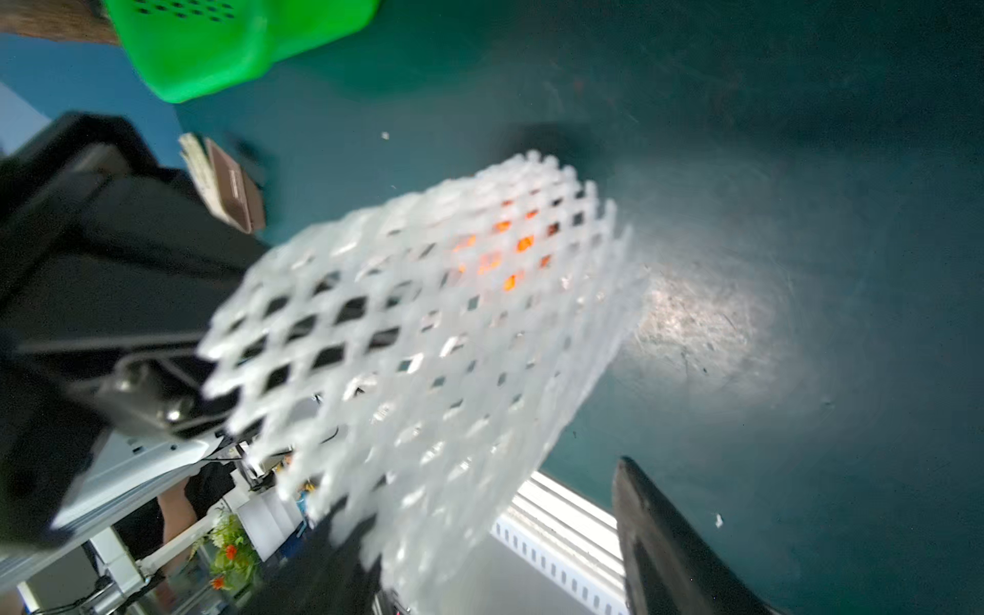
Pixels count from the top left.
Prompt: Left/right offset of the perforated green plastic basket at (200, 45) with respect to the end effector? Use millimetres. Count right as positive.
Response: -269

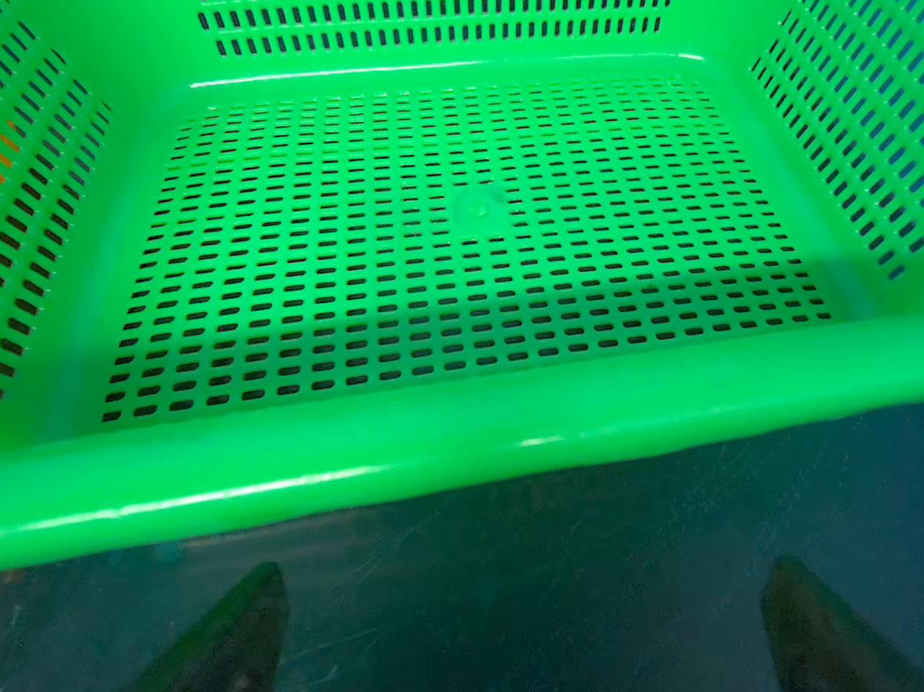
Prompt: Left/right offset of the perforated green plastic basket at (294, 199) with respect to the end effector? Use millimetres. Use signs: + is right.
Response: -103

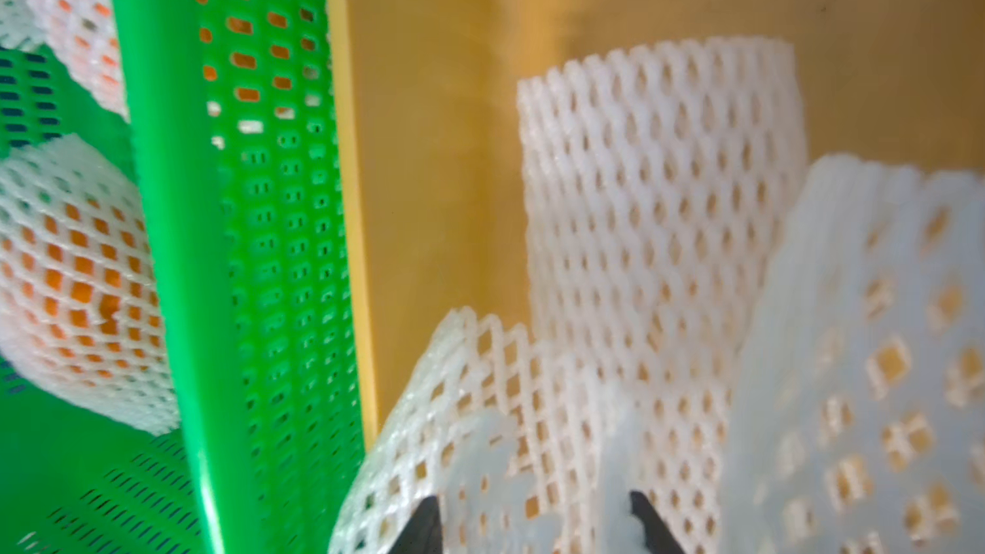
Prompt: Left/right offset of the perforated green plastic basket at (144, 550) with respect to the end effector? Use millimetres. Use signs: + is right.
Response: -181

